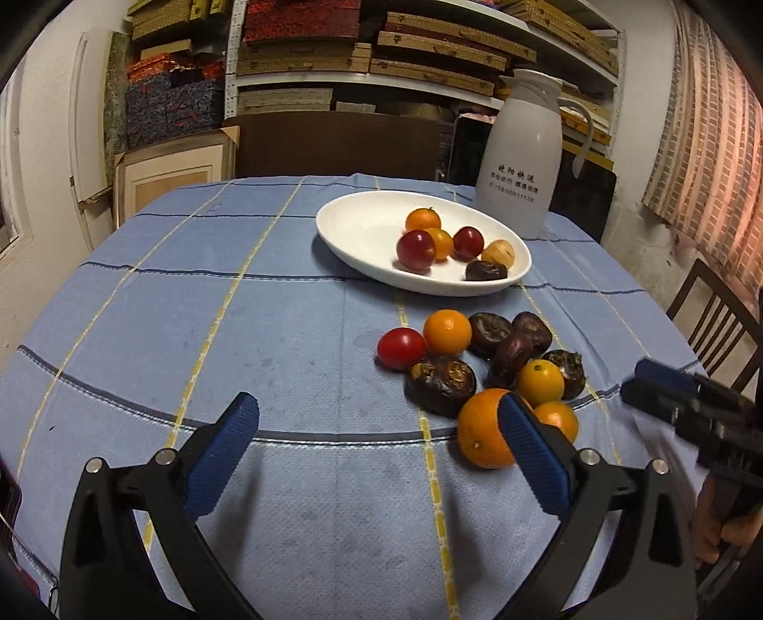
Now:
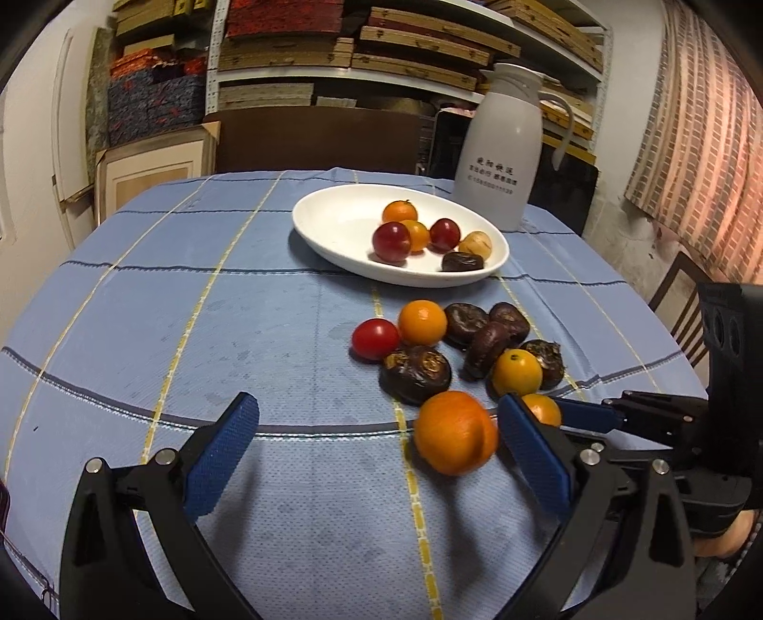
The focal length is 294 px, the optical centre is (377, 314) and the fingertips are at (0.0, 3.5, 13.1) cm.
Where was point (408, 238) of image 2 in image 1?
[433, 246]
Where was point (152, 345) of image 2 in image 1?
[173, 349]
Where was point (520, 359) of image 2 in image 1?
[543, 370]
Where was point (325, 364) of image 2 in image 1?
[350, 372]
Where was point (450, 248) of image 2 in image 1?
[474, 257]
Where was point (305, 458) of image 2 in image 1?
[330, 466]
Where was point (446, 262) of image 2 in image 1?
[470, 270]
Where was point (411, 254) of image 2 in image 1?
[435, 262]
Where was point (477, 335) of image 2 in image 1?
[501, 345]
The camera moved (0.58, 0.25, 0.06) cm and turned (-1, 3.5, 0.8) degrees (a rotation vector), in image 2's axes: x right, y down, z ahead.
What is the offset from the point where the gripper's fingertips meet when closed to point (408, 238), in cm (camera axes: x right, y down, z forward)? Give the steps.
In image 1: (433, 246)
Lens distortion: small
Corrected for the turn = (433, 246) rotated by (1, -3.5, -0.8) degrees = (414, 241)
Disparity in x = 414 - 408 = 6 px, too small to triangulate
Estimated depth: about 28.2 cm
Right of the camera: about 3.1 cm
Down from the camera: about -7.5 cm
From the fingertips = (right, down, depth) - fingertips = (3.1, -7.5, 28.2) - (0.0, 3.5, 13.1) = (3.1, -11.0, 15.1) cm
Between the fingers? no
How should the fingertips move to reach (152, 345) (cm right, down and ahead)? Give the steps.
In image 1: (173, 349)
Lens distortion: too large to triangulate
Estimated depth: about 18.2 cm
Right of the camera: about -17.8 cm
Down from the camera: about 2.4 cm
From the fingertips = (right, down, depth) - fingertips = (-17.8, 2.4, 18.2) - (0.0, 3.5, 13.1) = (-17.8, -1.1, 5.1) cm
Between the fingers? no
